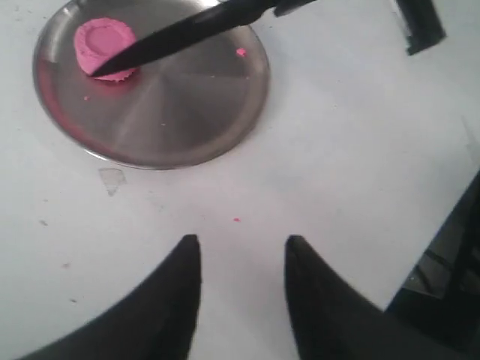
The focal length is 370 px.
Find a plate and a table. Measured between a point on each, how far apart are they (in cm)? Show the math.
Plate: at (188, 113), depth ≈ 41.8 cm
Table: at (236, 220), depth ≈ 37.7 cm
Offset in the image plane ≈ 12.7 cm
Depth offset = 41.8 − 37.7 = 4.1 cm
Total distance = √(offset in the image plane² + depth offset²) = √(12.7² + 4.1²) = 13.3 cm
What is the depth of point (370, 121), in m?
0.455
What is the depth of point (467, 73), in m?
0.515
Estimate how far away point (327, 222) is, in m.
0.391
